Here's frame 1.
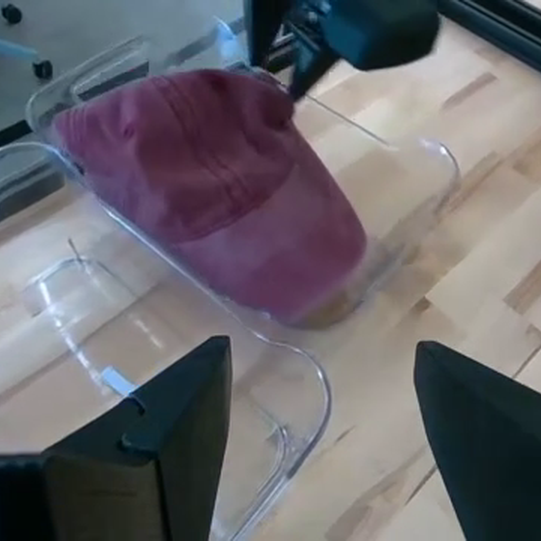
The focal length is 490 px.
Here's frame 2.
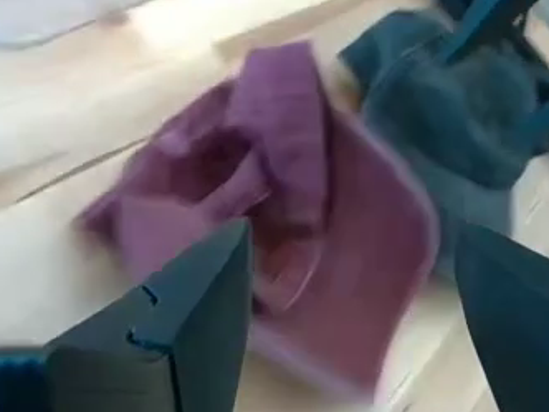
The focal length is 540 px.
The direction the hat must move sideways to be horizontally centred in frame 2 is left.
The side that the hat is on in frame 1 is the left.
